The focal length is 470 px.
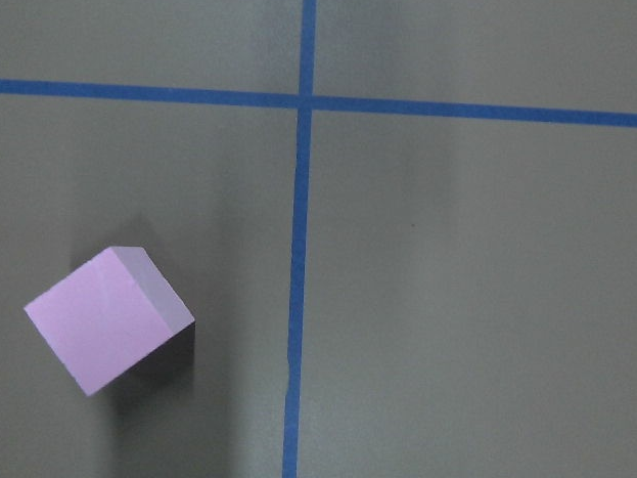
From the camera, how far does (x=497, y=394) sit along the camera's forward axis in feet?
1.12

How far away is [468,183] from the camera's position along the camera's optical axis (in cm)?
34.2

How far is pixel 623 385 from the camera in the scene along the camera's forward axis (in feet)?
1.13

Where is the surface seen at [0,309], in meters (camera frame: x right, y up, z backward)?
(-0.221, -0.049, -0.328)

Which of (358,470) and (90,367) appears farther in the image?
(358,470)

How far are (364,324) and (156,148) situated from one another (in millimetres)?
193

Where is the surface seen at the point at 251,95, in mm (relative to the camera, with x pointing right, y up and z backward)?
(-48, 102, -337)

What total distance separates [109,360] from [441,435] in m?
0.23

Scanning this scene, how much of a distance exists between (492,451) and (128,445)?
0.850ft

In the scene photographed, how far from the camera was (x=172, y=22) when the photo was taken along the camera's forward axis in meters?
0.34

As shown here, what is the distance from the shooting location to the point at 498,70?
34.4 centimetres

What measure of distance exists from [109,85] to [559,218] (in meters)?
0.34

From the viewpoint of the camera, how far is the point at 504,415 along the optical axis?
34.1 centimetres

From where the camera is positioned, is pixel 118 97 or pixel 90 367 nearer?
pixel 90 367

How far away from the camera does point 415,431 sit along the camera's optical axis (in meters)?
0.34

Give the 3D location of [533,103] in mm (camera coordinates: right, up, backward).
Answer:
(157, 99, -344)

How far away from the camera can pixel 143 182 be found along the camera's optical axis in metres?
0.33

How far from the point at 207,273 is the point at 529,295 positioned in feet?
0.76

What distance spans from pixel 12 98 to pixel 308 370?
11.10 inches

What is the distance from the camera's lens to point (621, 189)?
0.35 meters
